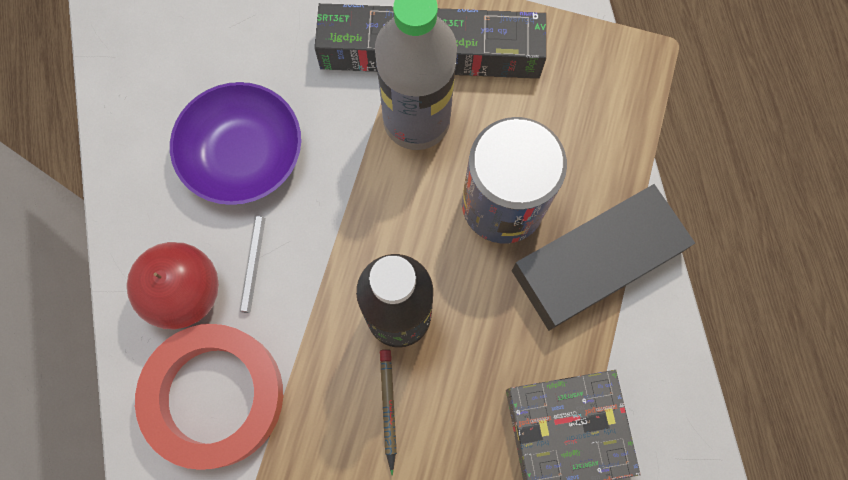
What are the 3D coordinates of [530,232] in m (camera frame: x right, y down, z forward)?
(0.091, -0.006, 0.636)

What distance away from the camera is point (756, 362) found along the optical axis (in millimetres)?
1559

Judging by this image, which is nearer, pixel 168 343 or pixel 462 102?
pixel 168 343

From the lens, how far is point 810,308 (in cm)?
158.9

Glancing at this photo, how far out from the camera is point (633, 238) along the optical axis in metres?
0.62

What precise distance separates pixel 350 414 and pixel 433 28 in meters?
0.32

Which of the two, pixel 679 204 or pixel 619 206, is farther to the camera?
pixel 679 204

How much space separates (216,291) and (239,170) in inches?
4.69

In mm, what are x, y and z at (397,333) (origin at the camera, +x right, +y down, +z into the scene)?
(-19, 68, 542)

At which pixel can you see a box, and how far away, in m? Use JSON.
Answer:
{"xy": [473, 30], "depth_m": 0.660}

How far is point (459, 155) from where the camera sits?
67.3 cm

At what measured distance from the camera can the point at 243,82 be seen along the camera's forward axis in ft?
2.17

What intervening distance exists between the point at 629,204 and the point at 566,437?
20.0 cm

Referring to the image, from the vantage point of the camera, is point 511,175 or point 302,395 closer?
point 511,175

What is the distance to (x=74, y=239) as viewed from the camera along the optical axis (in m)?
1.24

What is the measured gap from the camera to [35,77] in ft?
5.64

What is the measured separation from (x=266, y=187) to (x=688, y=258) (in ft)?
3.96

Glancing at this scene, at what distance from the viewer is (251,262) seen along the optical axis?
639mm
